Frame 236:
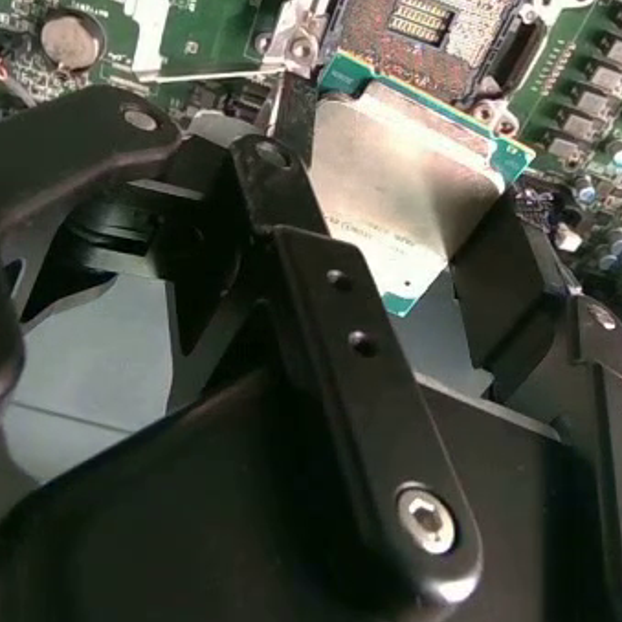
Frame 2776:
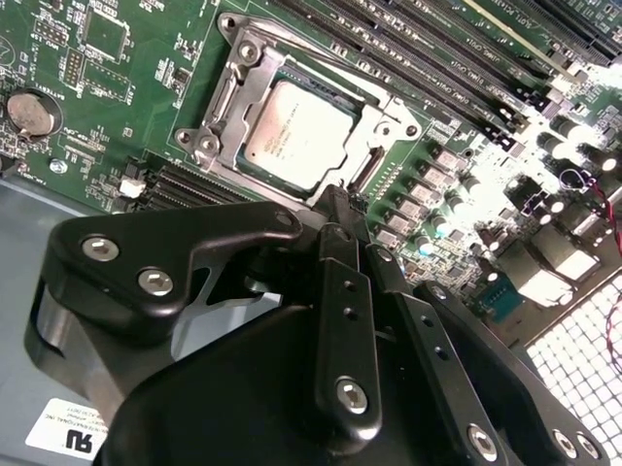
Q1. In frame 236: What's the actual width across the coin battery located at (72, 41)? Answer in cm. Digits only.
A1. 2.1

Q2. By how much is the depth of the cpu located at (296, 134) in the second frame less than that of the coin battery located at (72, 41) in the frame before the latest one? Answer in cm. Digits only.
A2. 7.8

